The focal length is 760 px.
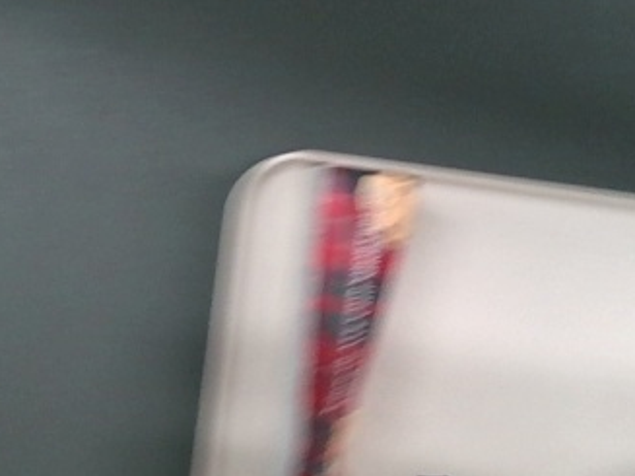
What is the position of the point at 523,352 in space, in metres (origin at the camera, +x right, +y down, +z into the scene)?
(0.115, 0.065, 0.438)

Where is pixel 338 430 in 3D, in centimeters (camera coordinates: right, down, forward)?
(1.1, 10.3, 40.6)

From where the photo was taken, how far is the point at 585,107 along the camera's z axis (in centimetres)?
43.7

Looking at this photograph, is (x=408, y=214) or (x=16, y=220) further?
(x=408, y=214)

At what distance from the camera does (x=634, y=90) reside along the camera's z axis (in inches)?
17.38

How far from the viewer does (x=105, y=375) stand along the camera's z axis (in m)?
0.393

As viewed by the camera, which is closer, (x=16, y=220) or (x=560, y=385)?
(x=16, y=220)

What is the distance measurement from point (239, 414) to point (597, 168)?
9.55 inches

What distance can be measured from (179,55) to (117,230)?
9.8cm

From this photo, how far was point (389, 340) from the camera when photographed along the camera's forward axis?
42.2 cm

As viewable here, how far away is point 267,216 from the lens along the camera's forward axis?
0.404m

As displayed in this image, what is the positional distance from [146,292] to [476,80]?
0.214m

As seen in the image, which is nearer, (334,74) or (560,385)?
(334,74)

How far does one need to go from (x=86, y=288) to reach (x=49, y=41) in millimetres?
130

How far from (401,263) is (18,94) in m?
0.223

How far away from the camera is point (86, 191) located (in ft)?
1.272

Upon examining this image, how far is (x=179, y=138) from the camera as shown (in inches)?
15.56

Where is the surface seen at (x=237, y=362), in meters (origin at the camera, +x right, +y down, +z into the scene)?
(-0.044, 0.067, 0.405)

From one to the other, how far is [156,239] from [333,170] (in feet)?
0.331

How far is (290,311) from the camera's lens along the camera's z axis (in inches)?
16.12

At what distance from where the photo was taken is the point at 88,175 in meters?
0.388
